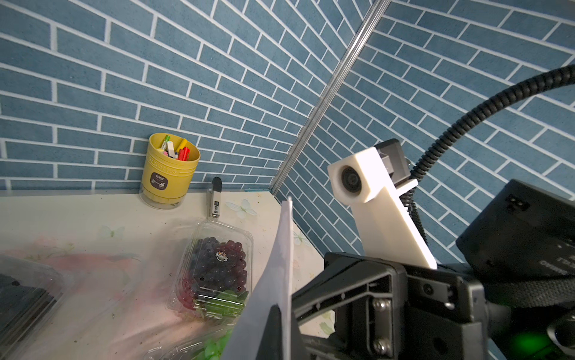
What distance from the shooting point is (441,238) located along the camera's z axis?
0.59 meters

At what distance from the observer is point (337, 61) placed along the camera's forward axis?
740 mm

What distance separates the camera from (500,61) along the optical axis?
51.5 centimetres

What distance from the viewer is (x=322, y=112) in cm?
81.7

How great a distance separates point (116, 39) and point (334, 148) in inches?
26.52

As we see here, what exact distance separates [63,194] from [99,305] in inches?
10.52

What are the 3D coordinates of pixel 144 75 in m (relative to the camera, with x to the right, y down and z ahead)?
(-0.281, -0.227, 0.416)

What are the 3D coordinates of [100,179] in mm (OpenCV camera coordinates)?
(-438, -31, 488)

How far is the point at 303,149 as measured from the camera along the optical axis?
88.5 cm

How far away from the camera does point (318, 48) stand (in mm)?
651

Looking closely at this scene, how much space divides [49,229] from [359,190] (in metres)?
0.54

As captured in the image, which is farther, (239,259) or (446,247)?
(446,247)

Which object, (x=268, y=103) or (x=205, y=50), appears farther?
(x=268, y=103)

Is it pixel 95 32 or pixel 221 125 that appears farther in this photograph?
pixel 221 125

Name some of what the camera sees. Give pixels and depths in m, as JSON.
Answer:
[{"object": "purple-grape box", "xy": [215, 271], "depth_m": 0.391}]

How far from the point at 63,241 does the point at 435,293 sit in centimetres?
55.0

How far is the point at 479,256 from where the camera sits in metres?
0.15

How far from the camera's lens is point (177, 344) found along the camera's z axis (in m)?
0.34
